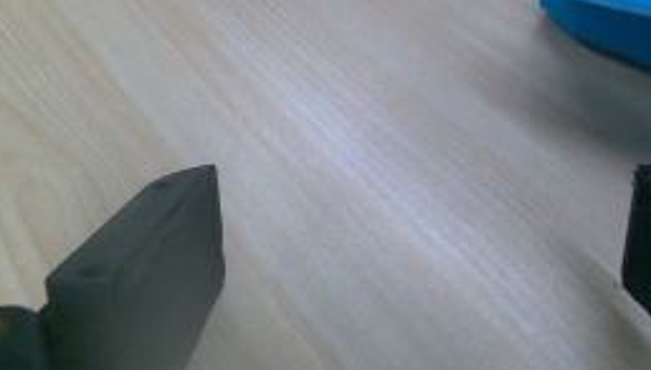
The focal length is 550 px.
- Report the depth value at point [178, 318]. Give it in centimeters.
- From the lens, point [178, 318] is about 8.0 centimeters away.
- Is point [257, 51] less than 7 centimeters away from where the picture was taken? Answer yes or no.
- no
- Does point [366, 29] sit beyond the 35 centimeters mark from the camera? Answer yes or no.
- no
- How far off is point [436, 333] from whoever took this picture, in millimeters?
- From where the picture was taken, point [436, 333] is about 113 millimeters away.
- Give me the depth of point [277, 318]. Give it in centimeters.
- In camera coordinates, point [277, 318] has a depth of 12.1 centimeters.
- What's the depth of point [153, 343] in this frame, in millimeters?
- The depth of point [153, 343] is 72 millimeters.
